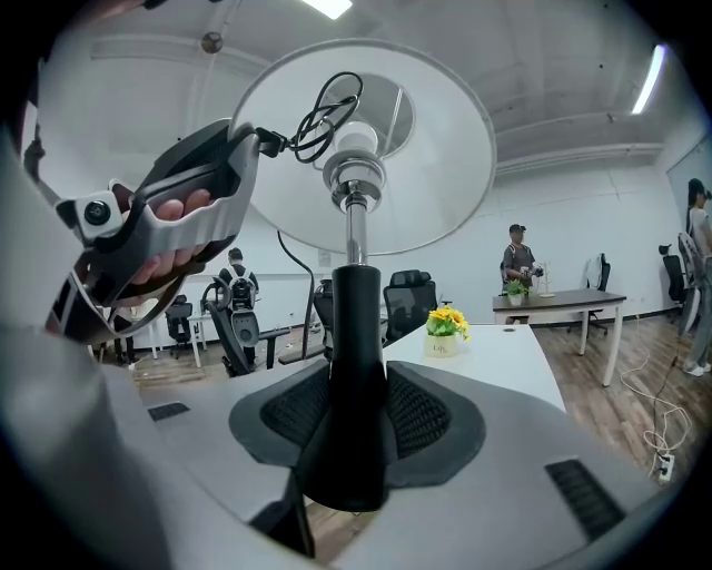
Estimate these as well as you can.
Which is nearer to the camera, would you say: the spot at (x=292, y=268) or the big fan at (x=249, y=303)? Big fan not visible.
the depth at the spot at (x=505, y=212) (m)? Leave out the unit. 2.32
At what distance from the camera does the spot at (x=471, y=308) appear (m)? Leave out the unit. 2.83
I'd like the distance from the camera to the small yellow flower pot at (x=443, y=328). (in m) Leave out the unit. 0.55
